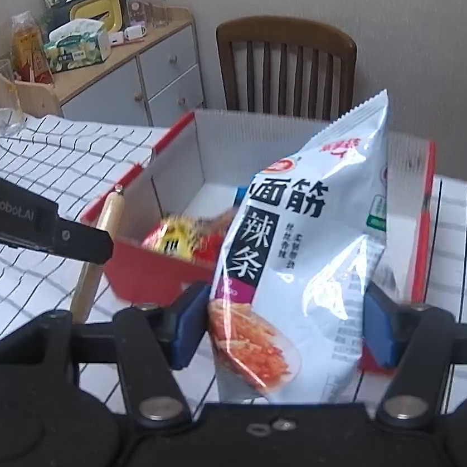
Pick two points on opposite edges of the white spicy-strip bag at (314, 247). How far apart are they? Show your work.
Physical size ≈ 5.2 cm
Edges: (229, 228), (378, 262)
Size in the image = sqrt((378 - 229)^2 + (262 - 228)^2) = 153 px
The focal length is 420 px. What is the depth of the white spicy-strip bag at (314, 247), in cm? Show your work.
Distance from the camera = focal length * physical size / size in the image = 420 * 5.2 / 153 = 14.3 cm
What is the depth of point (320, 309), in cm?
12.8
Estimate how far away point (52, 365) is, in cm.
6.3
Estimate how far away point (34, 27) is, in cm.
73.0
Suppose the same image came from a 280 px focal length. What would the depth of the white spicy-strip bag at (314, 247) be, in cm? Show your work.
Distance from the camera = focal length * physical size / size in the image = 280 * 5.2 / 153 = 9.5 cm
